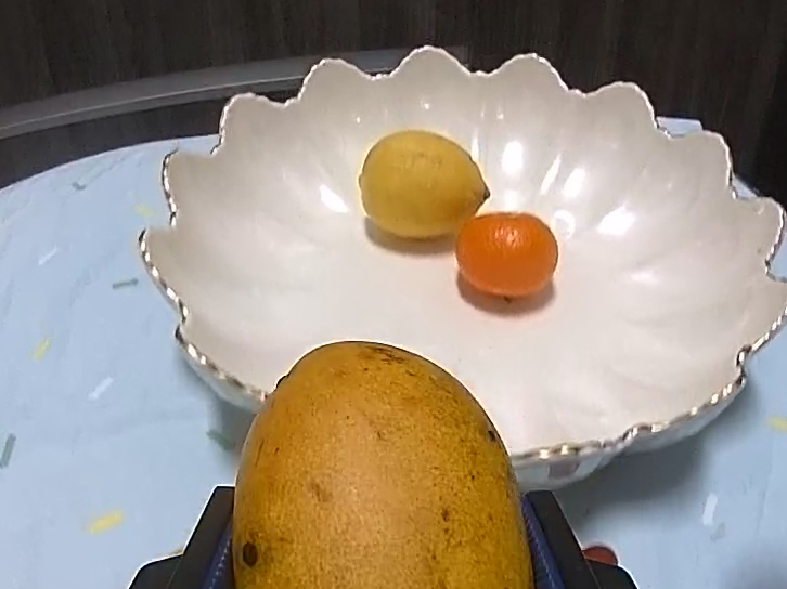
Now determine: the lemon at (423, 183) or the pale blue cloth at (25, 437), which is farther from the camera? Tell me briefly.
The lemon, it's more distant.
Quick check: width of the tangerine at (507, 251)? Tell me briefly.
Looks like 46 millimeters.
